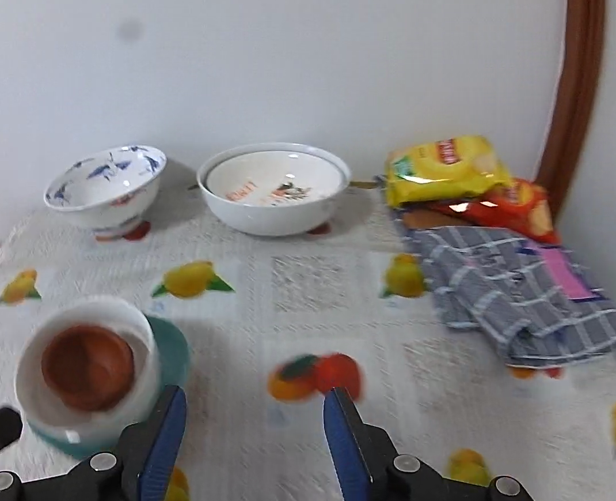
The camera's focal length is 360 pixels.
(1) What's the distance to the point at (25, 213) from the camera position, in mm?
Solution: 522 millimeters.
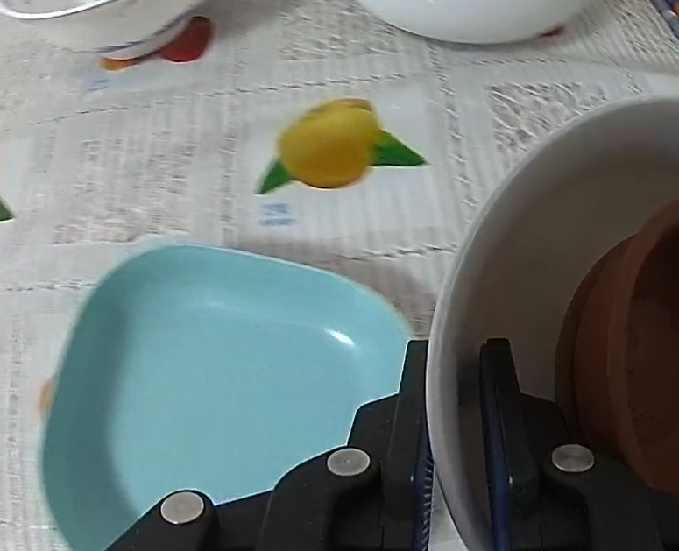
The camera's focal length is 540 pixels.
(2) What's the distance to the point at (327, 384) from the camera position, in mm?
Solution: 220 millimeters.
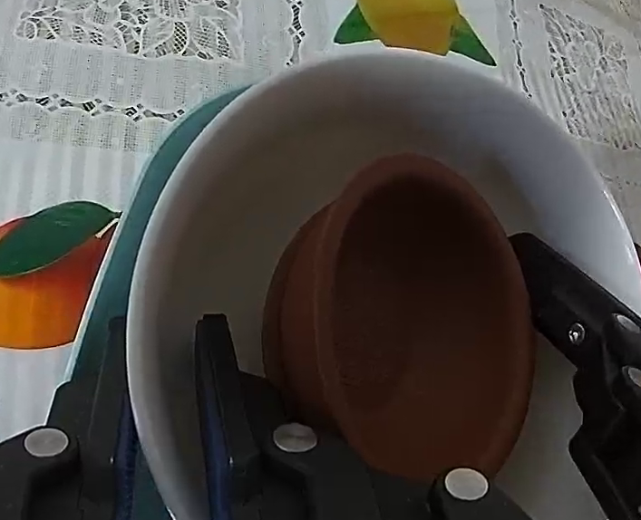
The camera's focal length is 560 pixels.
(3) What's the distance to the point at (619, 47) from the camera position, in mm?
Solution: 305 millimeters.
